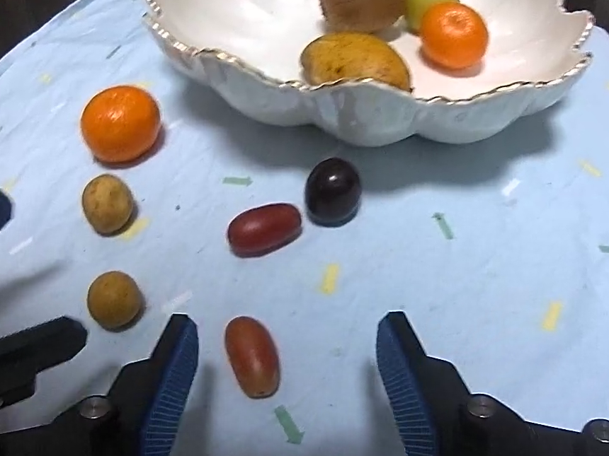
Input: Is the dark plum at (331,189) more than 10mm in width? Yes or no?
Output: Yes
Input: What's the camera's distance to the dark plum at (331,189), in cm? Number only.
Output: 18.9
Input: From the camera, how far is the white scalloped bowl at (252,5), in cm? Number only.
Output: 32.2
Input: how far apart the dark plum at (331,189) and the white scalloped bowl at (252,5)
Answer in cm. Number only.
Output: 20.9
